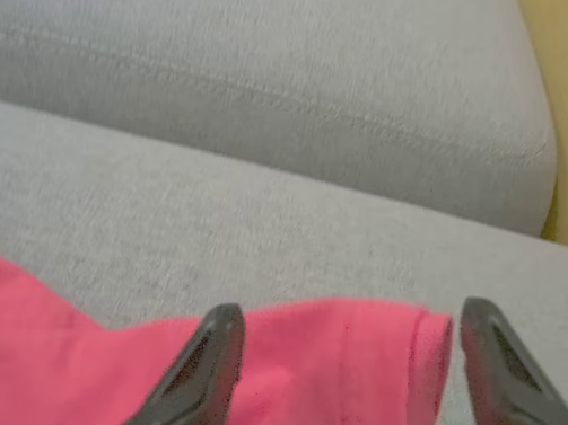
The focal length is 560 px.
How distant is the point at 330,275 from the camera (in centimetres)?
23.8

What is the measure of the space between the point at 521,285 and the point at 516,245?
3.6cm

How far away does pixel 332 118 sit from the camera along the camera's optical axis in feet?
1.367

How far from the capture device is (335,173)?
0.429 meters

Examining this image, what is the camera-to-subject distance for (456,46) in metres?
0.466

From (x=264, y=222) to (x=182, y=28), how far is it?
0.722 ft

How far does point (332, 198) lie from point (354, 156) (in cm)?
15.2

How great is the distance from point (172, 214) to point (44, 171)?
2.27 inches

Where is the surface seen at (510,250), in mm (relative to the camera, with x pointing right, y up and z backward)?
(120, -20, -284)

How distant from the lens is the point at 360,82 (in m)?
0.422

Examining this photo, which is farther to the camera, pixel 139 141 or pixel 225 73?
pixel 225 73

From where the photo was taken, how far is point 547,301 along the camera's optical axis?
0.256 meters

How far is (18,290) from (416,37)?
37.1cm

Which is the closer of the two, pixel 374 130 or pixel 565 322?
pixel 565 322

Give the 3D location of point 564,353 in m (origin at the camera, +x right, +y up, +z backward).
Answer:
(0.124, -0.062, -0.230)

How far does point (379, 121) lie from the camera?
0.418 m

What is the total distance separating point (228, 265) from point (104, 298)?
49 millimetres

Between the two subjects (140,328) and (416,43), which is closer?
(140,328)

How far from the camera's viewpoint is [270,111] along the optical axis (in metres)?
0.417

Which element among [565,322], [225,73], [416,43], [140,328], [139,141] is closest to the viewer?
[140,328]

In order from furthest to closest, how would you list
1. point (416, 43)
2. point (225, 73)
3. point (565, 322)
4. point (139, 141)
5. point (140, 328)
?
point (416, 43) → point (225, 73) → point (139, 141) → point (565, 322) → point (140, 328)

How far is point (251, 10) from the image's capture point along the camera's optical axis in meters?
0.435

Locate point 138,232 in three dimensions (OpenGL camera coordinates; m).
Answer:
(-0.059, -0.009, -0.236)
